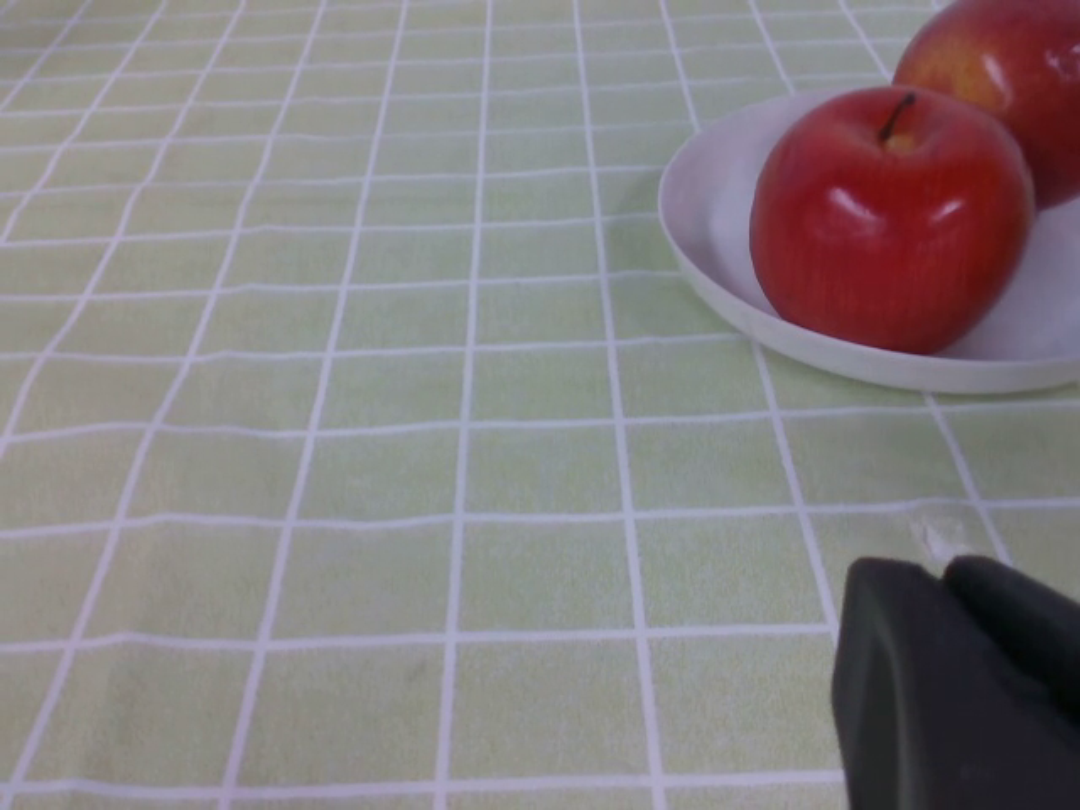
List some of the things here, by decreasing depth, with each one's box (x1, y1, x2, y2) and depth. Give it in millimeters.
- white plate: [658, 89, 1080, 393]; 331 mm
- red apple: [894, 0, 1080, 209]; 327 mm
- red apple: [749, 86, 1036, 354]; 282 mm

